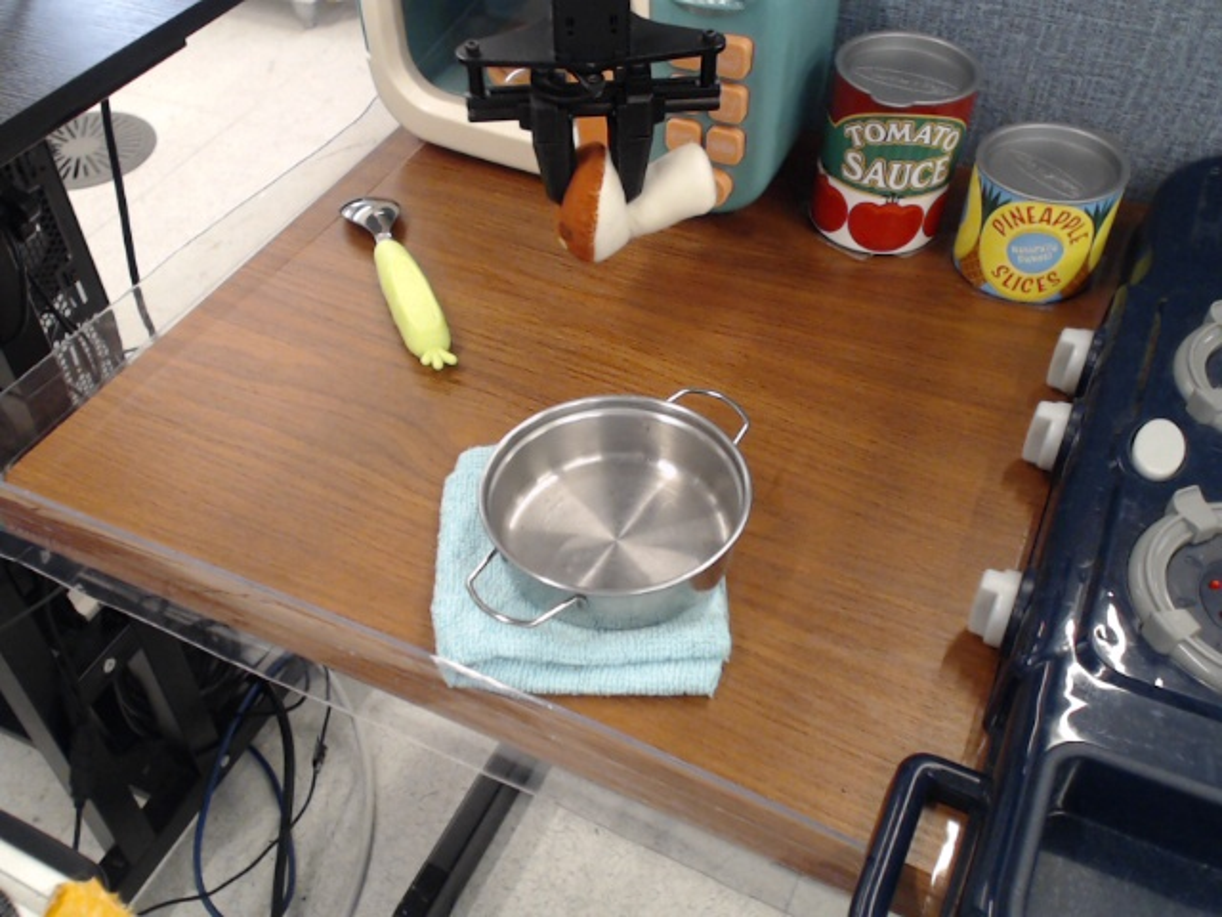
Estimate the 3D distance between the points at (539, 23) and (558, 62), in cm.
3.0
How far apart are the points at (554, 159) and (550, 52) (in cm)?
4.2
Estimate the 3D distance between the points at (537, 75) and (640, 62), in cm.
4.1
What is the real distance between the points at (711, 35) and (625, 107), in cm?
4.4
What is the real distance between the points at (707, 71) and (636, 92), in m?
0.030
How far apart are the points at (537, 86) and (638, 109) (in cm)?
4.0
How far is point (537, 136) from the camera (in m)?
0.458
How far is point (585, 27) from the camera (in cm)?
43.0
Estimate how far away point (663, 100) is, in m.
0.461
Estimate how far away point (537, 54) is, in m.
0.442
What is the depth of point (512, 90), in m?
0.459
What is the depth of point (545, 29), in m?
0.455
